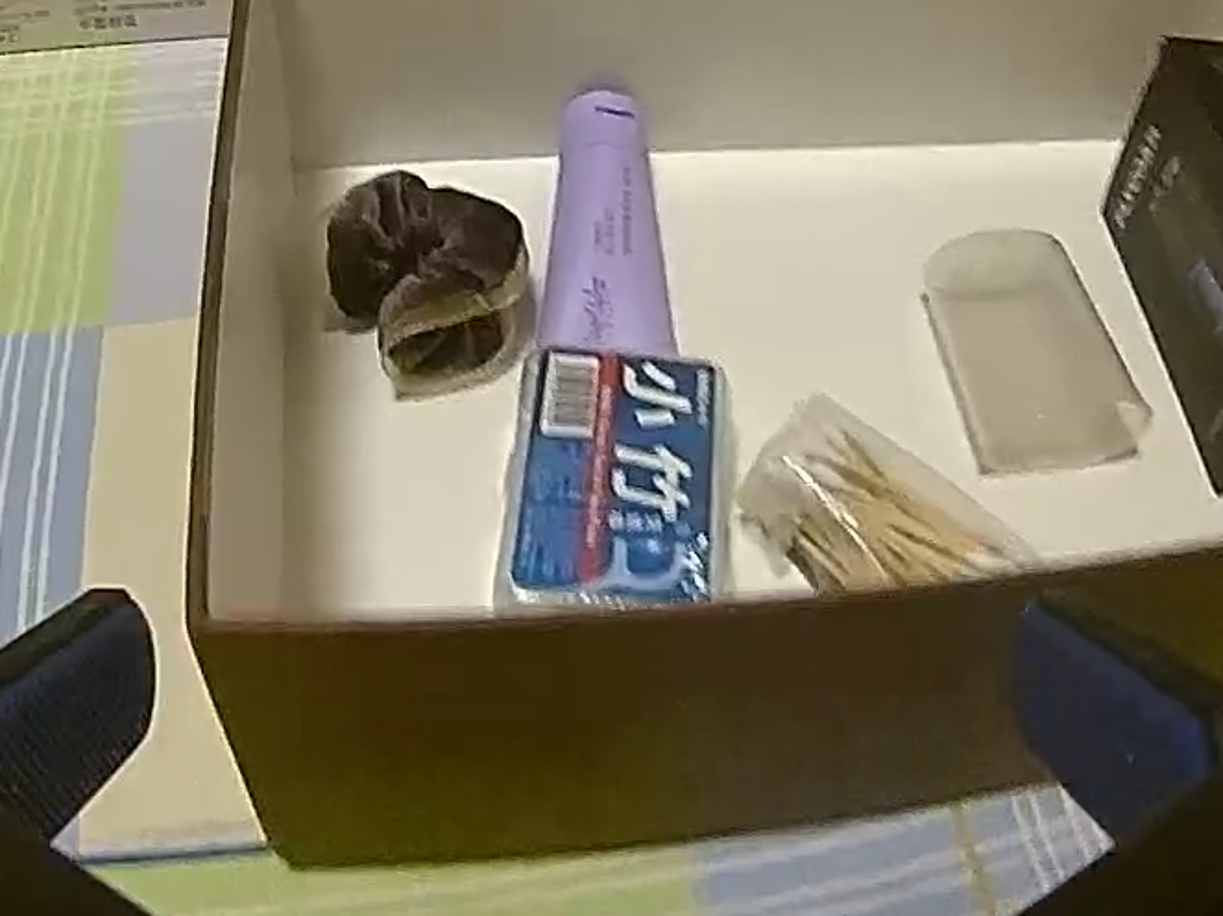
Camera directions only: what left/right, up/down and forward/back move takes the dark scrunchie seen at (431, 268) to the brown box seen at (872, 67)?
14 cm to the right, 7 cm up and 7 cm forward

If the brown box seen at (872, 67) were picked up and set down at the purple tube seen at (606, 292), which way would it have moved across the image: left or right?
left

quick one: in the image, would the brown box seen at (872, 67) go down or up to get to the purple tube seen at (606, 292)?
down

Can you confirm whether the dark scrunchie seen at (431, 268) is narrower than 2.5 cm?
no

